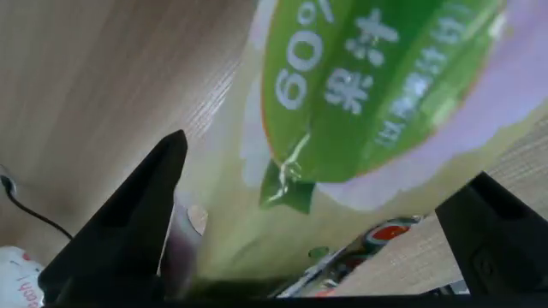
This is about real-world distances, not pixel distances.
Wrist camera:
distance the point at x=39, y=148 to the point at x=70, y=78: 134 mm.
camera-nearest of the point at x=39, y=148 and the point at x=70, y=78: The point at x=70, y=78.
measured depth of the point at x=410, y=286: 239 mm.
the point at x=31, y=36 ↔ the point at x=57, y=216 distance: 249 mm.
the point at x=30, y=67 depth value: 331 mm.
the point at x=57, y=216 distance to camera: 410 mm.
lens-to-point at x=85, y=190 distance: 365 mm.
